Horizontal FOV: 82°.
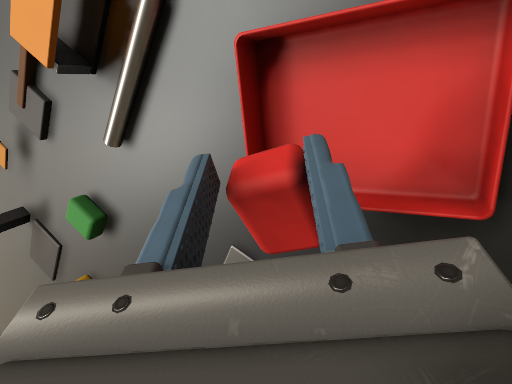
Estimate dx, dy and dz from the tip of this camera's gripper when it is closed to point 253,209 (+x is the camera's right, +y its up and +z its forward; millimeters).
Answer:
(-3, -26, 4)

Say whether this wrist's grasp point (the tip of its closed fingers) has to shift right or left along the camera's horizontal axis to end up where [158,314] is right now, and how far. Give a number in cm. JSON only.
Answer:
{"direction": "left", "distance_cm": 2.3}

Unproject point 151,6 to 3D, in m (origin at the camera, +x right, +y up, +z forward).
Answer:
(-0.098, 0.174, 0.274)

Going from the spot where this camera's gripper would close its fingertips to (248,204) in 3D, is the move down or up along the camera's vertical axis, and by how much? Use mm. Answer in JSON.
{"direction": "down", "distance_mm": 23}

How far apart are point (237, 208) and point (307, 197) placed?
38 millimetres

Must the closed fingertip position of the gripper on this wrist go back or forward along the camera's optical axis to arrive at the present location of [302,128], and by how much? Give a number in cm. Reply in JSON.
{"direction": "forward", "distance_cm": 10.7}

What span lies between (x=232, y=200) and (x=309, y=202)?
41 mm

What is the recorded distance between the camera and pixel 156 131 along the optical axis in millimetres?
347

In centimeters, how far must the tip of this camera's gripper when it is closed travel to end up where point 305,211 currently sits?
3.6

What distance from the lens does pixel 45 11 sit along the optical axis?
28.4cm

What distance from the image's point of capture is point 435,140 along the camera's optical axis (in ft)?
0.713

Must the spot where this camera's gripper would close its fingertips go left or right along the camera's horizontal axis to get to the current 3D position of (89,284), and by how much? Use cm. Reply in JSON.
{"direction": "left", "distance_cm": 4.5}

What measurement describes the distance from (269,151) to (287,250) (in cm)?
6.2

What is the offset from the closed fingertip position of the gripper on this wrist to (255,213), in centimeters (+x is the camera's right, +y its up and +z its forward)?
(-0.2, -2.8, 0.6)

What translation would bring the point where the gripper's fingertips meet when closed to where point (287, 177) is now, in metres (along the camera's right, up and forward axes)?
(0.014, -0.009, -0.011)

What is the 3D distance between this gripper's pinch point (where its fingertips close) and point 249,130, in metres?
0.110

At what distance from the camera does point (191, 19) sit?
0.279 meters

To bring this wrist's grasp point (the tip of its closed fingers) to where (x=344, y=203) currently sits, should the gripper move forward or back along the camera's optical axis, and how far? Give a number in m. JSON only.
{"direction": "back", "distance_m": 0.056}

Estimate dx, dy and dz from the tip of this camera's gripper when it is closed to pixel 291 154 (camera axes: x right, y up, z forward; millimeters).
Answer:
(17, 3, -1)

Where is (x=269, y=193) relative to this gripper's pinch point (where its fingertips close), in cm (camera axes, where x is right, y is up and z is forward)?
(0.5, -1.7, -0.5)
